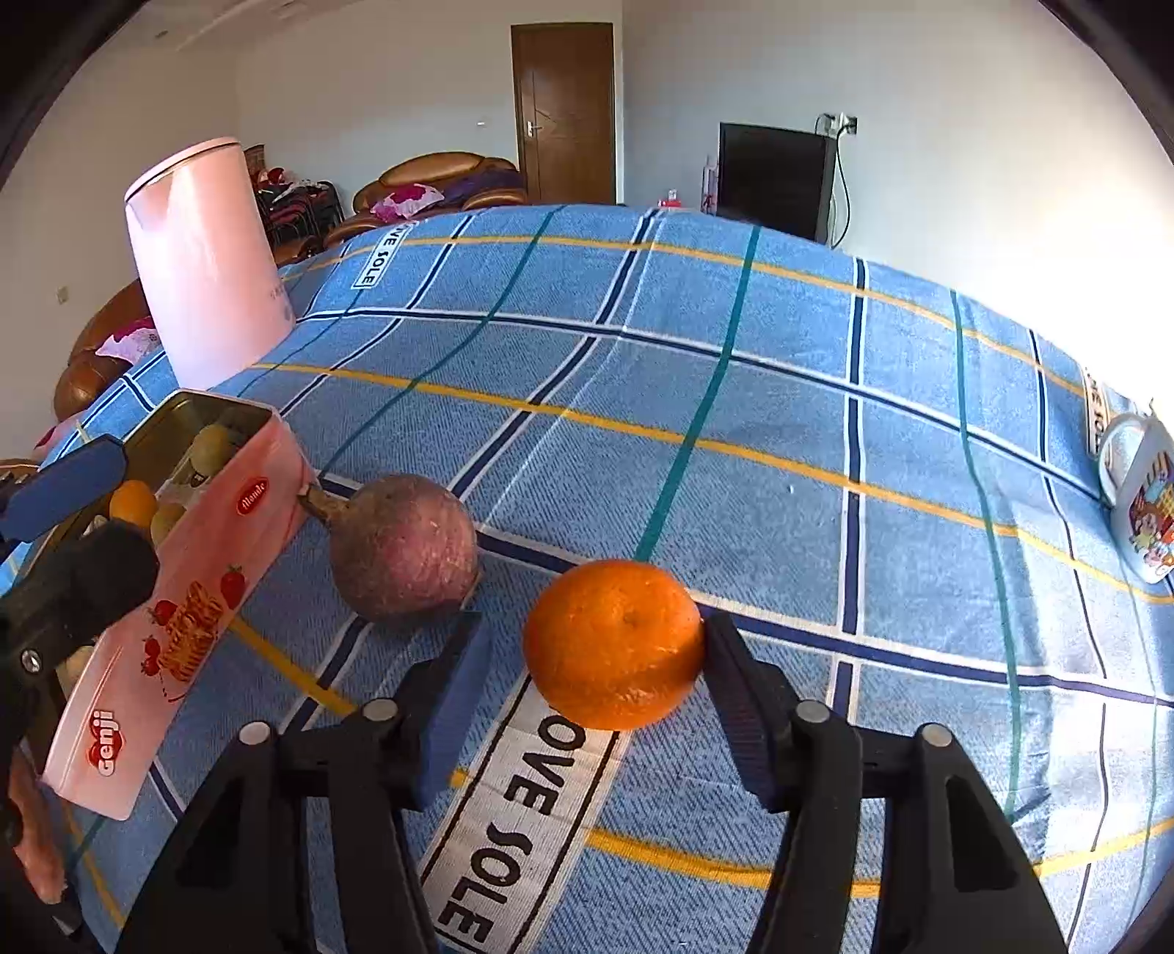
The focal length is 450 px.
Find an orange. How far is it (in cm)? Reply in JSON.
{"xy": [613, 643], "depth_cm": 10.1}
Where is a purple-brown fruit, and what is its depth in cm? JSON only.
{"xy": [401, 538], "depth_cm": 11.6}
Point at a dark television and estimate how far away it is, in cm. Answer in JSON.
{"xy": [772, 173], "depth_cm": 120.4}
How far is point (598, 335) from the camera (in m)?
0.26
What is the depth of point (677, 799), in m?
0.10
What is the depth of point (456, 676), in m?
0.09
